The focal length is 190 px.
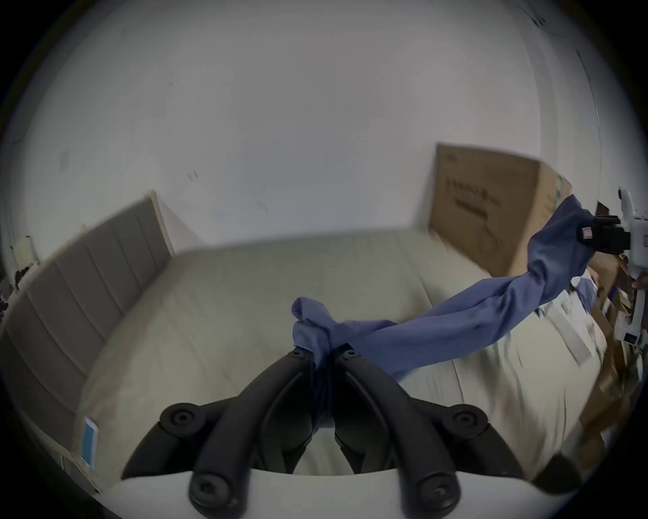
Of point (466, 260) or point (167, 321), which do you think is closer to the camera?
point (167, 321)

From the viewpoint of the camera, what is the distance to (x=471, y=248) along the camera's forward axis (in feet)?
2.305

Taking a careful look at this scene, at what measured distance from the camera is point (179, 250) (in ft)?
2.946

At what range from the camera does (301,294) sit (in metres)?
0.555

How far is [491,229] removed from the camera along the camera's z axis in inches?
22.36

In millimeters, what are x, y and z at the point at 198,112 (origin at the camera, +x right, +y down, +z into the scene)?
(-581, -680, 577)

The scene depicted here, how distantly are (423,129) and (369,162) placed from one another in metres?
0.363

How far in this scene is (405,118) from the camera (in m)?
0.717

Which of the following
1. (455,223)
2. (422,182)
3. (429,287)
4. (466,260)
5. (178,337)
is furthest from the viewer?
(422,182)

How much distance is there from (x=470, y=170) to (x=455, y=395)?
846 millimetres

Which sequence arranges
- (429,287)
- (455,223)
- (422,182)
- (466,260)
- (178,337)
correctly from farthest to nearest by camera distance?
(422,182), (455,223), (466,260), (429,287), (178,337)

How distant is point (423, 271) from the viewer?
61.8 cm

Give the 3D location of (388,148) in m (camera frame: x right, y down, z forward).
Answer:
(0.310, -0.541, 0.796)

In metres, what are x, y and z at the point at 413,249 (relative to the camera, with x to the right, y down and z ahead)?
(0.380, -0.045, 0.757)

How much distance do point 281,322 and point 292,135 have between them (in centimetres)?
75.6

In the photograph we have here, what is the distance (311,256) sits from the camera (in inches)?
29.39

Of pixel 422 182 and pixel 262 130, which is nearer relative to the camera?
pixel 262 130

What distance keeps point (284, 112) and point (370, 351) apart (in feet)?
3.001

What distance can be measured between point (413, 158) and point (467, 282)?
0.665 m

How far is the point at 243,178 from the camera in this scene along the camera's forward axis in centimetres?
78.7

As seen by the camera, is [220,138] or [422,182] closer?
[220,138]

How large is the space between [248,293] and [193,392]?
33.8 centimetres

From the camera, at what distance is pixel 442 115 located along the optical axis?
0.700m
